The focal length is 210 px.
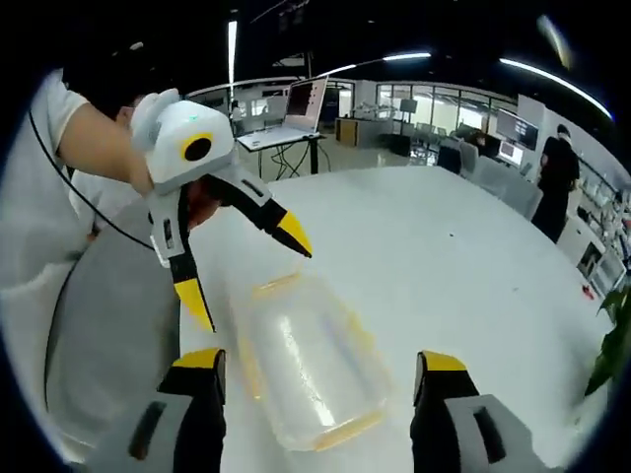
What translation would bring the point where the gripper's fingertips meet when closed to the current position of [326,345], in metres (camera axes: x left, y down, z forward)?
(-0.001, 0.062, 0.116)

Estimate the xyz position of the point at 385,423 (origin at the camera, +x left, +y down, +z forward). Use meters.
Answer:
(-0.074, 0.186, 0.160)

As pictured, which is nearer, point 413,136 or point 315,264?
point 315,264

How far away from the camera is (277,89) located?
445.5cm

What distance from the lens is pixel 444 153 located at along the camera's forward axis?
3.14 meters

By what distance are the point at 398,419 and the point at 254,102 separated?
642.7 cm

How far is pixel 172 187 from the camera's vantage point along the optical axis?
0.458 feet

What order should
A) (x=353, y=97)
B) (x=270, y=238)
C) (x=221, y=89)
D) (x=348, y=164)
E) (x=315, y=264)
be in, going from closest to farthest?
(x=315, y=264), (x=270, y=238), (x=348, y=164), (x=221, y=89), (x=353, y=97)

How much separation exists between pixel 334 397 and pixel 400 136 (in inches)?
207.15

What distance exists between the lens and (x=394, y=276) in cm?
33.2

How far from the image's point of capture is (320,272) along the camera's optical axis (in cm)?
34.3

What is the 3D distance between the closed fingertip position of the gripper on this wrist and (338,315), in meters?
0.15

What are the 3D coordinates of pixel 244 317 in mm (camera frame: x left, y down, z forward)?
(105, 94, 274)

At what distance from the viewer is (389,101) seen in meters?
4.75

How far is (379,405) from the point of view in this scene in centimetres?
17.8

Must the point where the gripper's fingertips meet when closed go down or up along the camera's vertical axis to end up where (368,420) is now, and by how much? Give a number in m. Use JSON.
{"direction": "down", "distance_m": 0.127}

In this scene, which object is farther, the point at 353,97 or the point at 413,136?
the point at 353,97

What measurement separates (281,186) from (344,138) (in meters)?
4.60

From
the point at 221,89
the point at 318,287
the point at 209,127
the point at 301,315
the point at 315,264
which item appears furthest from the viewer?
the point at 221,89

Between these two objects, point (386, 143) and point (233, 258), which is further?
point (386, 143)

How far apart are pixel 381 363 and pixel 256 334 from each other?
164 mm

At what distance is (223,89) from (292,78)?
1958mm

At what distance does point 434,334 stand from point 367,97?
7.01 meters

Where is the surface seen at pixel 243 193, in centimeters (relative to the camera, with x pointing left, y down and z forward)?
(7.0, -5.5, 18.1)

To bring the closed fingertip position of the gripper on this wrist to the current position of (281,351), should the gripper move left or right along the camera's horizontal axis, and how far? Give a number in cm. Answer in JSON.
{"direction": "left", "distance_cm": 5.6}

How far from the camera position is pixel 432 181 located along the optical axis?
71.5 centimetres

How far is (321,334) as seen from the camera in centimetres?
25.6
